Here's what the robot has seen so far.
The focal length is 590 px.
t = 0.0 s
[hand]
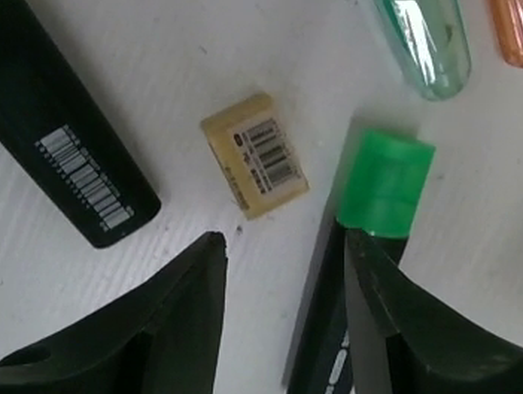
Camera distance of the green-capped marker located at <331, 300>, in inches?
7.9 inches.
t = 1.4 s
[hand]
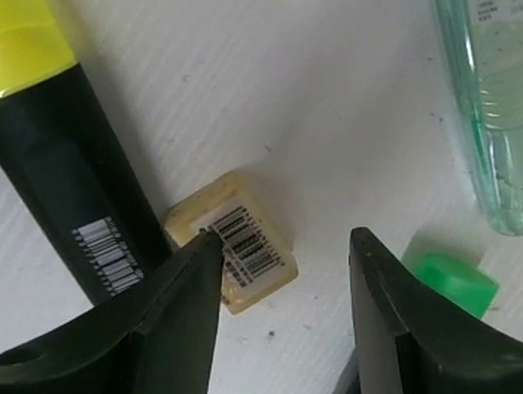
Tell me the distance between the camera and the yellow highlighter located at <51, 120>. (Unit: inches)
5.3 inches.
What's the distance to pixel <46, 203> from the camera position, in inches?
5.6 inches.
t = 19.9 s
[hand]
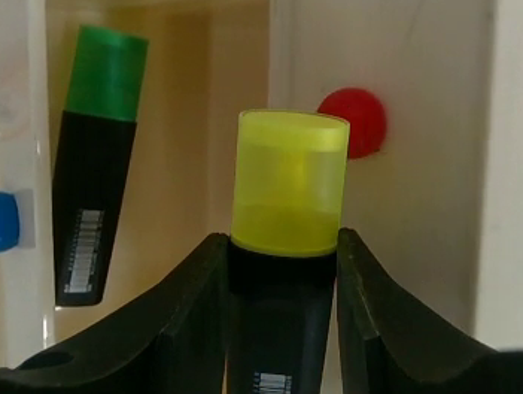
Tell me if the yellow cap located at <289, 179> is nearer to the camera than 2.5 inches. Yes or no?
No.
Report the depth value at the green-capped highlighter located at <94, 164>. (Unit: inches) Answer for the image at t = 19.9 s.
8.2 inches.
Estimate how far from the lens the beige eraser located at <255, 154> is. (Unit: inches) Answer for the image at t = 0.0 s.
6.9 inches.
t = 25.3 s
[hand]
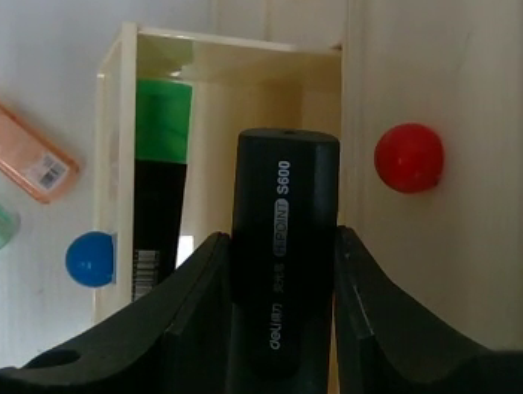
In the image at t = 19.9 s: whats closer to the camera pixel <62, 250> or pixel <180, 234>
Pixel <62, 250>.
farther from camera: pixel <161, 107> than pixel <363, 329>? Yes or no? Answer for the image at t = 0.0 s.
Yes.
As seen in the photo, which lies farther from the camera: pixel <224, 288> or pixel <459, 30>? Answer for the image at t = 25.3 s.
Pixel <459, 30>.
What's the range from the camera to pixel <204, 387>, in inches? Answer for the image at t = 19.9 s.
3.9 inches.
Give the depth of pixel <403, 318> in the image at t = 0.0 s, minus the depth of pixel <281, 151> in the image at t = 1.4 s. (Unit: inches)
-2.8 inches.
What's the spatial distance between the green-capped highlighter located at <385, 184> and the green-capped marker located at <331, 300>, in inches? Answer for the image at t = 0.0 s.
1.7 inches.
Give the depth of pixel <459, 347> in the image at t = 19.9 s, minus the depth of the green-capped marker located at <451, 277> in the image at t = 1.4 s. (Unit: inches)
-3.5 inches.
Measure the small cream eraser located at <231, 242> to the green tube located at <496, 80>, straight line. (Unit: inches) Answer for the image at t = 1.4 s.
3.1 inches.
